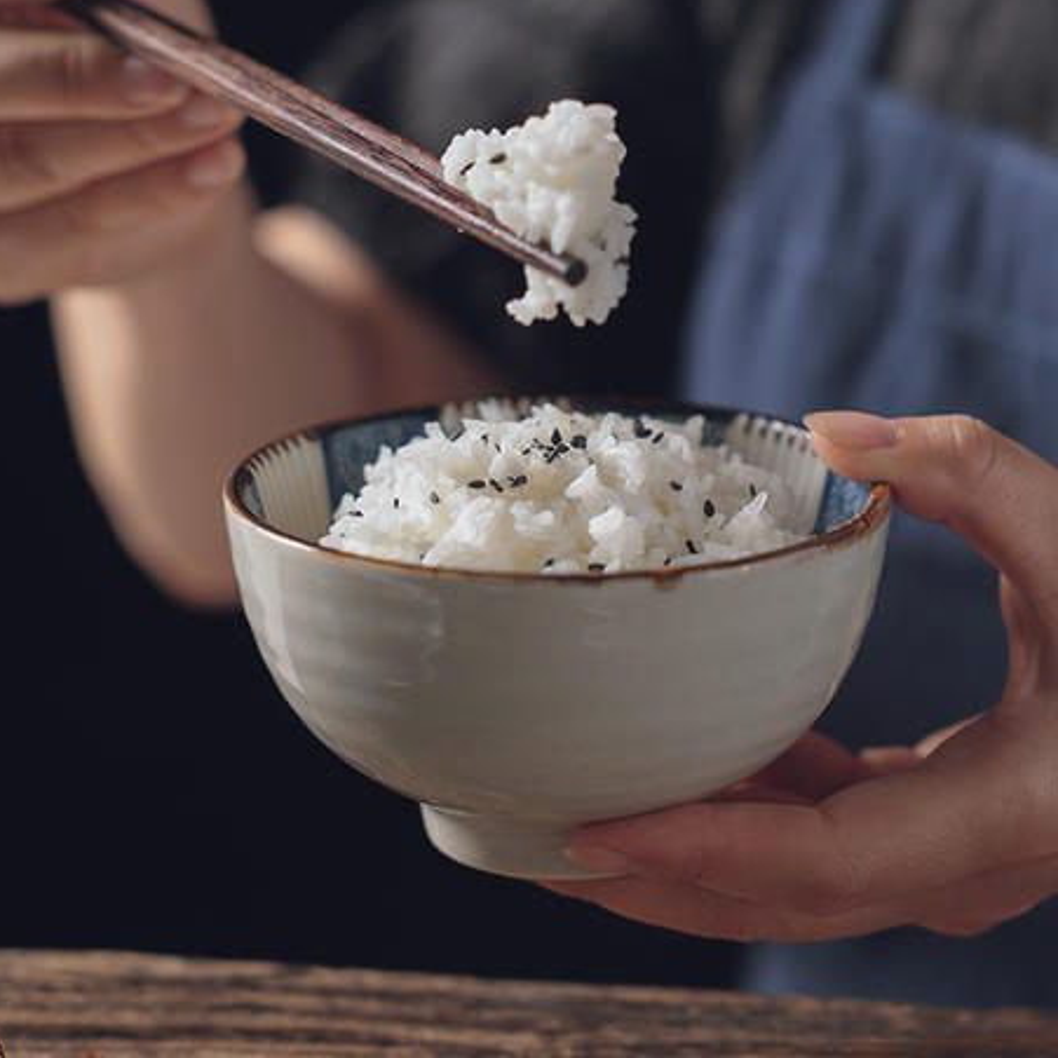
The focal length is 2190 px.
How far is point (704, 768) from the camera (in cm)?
36.7
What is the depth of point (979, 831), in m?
0.40
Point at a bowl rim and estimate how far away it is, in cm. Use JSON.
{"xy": [566, 578], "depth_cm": 34.3}
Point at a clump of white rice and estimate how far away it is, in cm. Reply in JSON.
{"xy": [561, 498], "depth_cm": 38.8}
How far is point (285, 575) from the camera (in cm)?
36.5
